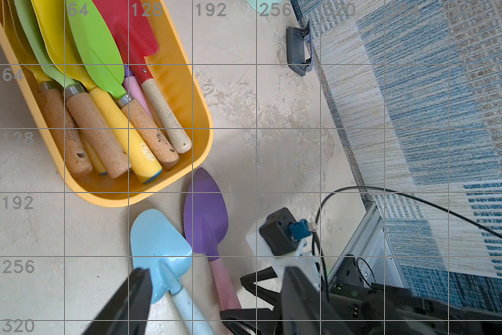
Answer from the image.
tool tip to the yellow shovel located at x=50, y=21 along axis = 19 centimeters
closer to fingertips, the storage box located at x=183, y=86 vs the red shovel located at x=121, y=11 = The storage box
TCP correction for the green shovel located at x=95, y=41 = 13 centimeters left, then 6 centimeters up
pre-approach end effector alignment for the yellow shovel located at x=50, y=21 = 15 centimeters left, then 8 centimeters up
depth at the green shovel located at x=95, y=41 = 25 centimeters
